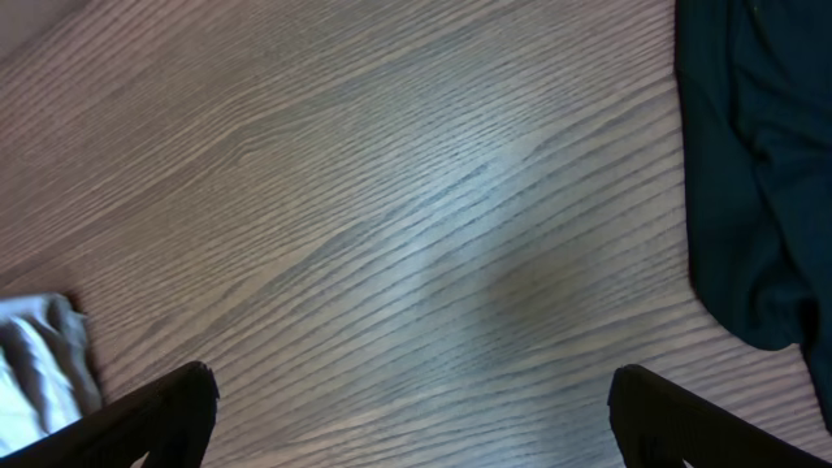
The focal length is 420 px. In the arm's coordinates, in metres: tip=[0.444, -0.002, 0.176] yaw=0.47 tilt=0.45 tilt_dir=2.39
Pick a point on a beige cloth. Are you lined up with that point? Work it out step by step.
Beige cloth: at (50, 394)
Going straight down, the gripper lands at: (460, 285)
Error right in the image ≈ -0.319 m
Error up in the image ≈ -0.093 m
Image right, in the arm's axes = (cos(yaw), sin(yaw)) = (cos(0.47), sin(0.47)) = (0.892, 0.453)
Image up, in the arm's axes = (-sin(yaw), cos(yaw)) = (-0.453, 0.892)
Move = error right × image right + error up × image up = -0.319 × (0.892, 0.453) + (-0.093) × (-0.453, 0.892) = (-0.242, -0.227) m
New position = tip + move = (0.444, -0.002) + (-0.242, -0.227) = (0.202, -0.229) m
Distance to move = √((-0.242)² + (-0.227)²) = 0.332 m
Lined up (within 0.02 m)? 0.332 ≥ 0.02, so no
